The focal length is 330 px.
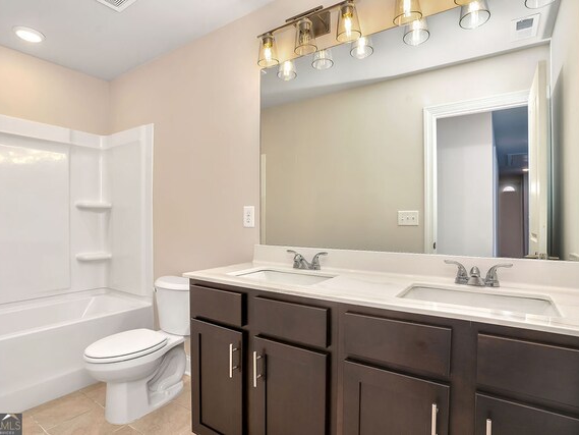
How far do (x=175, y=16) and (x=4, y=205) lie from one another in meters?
1.86

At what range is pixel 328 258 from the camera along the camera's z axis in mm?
1788

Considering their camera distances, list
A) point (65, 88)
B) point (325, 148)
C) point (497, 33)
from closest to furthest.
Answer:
point (497, 33) → point (325, 148) → point (65, 88)

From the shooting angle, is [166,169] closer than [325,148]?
No

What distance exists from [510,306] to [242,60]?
1957mm

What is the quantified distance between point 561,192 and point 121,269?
3052 mm

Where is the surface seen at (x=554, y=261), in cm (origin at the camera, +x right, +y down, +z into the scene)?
(102, 17, 129)

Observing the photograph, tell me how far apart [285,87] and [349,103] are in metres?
0.43

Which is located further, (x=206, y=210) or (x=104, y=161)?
(x=104, y=161)

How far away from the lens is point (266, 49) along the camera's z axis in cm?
195

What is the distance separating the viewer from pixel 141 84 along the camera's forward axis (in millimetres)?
2787

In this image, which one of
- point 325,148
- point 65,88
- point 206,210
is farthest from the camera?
point 65,88

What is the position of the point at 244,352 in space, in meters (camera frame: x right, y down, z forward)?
(-0.20, 0.59, 1.44)

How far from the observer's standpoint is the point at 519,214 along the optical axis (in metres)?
1.40

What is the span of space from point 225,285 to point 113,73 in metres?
2.52

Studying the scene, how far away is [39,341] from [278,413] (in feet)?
5.67

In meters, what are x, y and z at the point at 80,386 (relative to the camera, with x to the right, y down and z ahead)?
(-1.45, 1.17, 2.25)

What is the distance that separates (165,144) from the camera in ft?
8.46

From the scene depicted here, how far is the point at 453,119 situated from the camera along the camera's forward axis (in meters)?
1.52

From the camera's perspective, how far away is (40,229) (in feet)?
8.52

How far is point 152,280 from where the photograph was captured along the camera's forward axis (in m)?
2.68

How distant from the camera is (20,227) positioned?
2.49 m

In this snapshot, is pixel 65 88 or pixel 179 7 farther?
pixel 65 88
